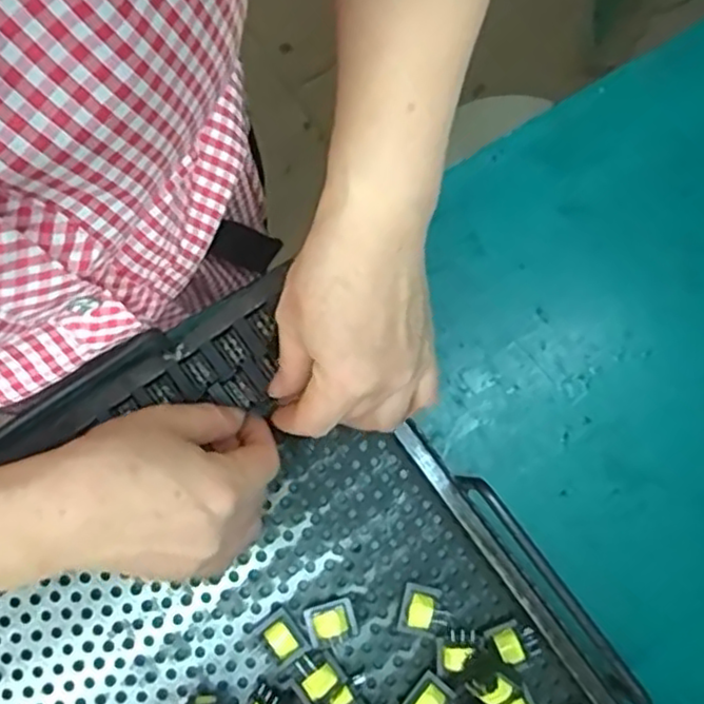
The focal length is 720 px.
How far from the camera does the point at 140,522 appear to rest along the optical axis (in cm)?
28.9

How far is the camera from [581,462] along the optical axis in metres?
0.398

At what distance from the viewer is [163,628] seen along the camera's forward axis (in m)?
0.368

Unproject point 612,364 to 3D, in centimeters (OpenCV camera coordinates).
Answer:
(14.8, 0.7, 40.8)

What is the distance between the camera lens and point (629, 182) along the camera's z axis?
0.426 meters

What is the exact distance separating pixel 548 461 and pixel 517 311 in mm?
86

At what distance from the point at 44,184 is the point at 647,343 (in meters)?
0.338

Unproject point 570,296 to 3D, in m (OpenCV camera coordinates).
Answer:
(0.126, -0.032, 0.414)

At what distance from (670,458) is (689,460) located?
0.036 ft

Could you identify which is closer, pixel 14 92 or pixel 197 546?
pixel 14 92

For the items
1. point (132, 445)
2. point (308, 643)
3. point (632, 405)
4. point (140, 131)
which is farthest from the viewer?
point (632, 405)

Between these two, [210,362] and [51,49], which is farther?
[210,362]

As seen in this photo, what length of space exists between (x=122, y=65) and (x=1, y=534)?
0.590ft

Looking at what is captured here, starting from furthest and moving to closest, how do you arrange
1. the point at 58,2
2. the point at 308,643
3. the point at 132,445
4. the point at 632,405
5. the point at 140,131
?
1. the point at 632,405
2. the point at 308,643
3. the point at 132,445
4. the point at 140,131
5. the point at 58,2

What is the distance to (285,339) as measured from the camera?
1.086ft

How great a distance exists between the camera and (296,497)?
1.266 feet

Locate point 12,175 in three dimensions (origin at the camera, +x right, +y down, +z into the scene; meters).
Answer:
(-0.083, -0.043, 0.176)

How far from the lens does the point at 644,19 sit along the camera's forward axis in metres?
0.681

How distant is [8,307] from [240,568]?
0.214 metres

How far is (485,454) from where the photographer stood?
0.397m

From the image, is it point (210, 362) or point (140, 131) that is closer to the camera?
point (140, 131)

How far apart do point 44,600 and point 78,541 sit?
0.112 metres

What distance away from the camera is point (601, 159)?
427mm
